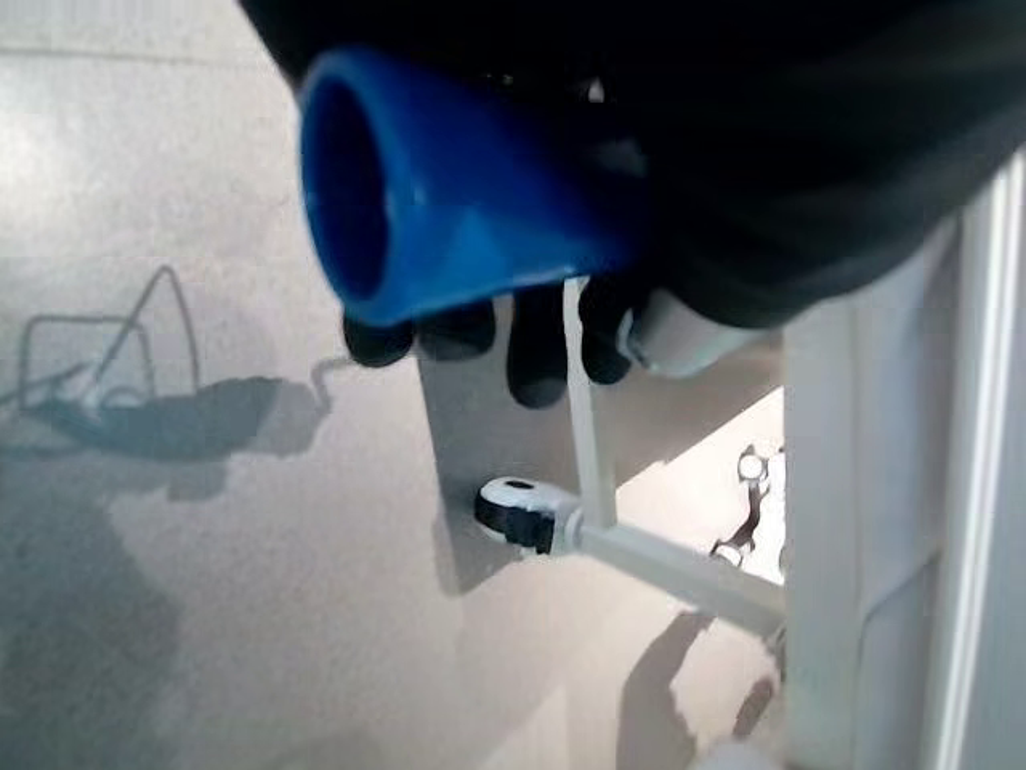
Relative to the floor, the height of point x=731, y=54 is 50.1 cm.
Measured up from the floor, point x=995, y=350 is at 49.7 cm.
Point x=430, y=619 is 0.0 cm above the floor.
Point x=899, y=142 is 51.3 cm above the floor.
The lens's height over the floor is 52.9 cm.
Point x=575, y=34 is 48.3 cm above the floor.
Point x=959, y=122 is 51.7 cm above the floor.
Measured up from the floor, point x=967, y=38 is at 51.9 cm.
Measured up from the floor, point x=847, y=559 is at 44.2 cm.
